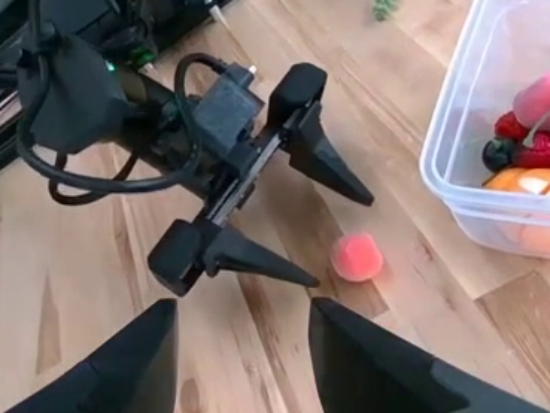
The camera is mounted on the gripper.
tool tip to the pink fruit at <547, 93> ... 270 mm
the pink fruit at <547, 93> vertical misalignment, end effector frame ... 35 mm up
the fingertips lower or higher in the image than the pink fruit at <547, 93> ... lower
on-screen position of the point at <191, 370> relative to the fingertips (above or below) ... below
